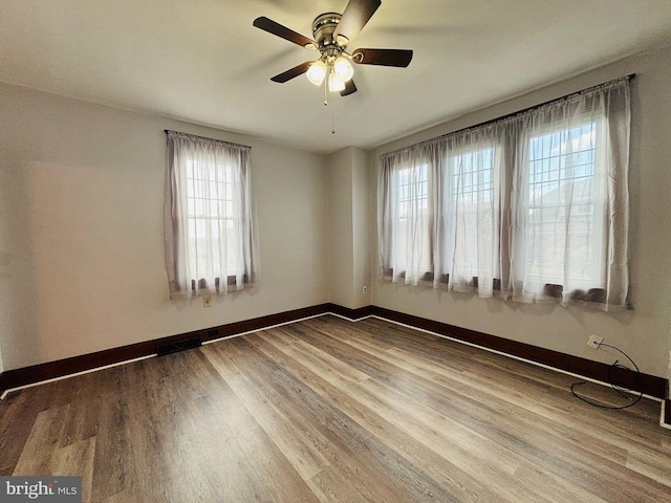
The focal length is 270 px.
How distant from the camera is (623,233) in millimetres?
2064

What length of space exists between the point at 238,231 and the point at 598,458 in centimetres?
362

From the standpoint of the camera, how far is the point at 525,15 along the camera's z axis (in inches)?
64.2

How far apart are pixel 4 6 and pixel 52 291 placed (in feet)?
6.91

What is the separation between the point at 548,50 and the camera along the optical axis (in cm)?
195

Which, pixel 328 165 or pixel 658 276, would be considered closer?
pixel 658 276

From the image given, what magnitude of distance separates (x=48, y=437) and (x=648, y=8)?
455cm

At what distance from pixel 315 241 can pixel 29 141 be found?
3161mm

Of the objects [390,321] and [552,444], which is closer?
[552,444]

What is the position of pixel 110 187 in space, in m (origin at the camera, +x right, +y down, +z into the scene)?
(-2.26, -0.65, 2.68)

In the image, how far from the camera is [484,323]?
295 centimetres

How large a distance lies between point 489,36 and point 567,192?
4.73ft

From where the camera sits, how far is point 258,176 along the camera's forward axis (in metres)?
3.67

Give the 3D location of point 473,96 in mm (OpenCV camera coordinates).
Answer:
(1346, -1510, 2605)

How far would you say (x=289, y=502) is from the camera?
126cm

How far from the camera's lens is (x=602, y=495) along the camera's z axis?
1.28m

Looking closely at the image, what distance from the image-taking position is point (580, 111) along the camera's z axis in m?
2.23

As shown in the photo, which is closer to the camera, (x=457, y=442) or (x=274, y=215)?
(x=457, y=442)

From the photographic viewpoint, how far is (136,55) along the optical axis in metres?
1.92

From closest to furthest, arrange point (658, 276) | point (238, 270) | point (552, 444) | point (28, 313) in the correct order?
point (552, 444)
point (658, 276)
point (28, 313)
point (238, 270)

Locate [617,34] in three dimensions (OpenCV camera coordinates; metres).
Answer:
(1.90, -1.47, 1.80)

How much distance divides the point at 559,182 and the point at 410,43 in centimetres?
175

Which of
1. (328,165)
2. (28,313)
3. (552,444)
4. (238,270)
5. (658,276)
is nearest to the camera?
(552,444)
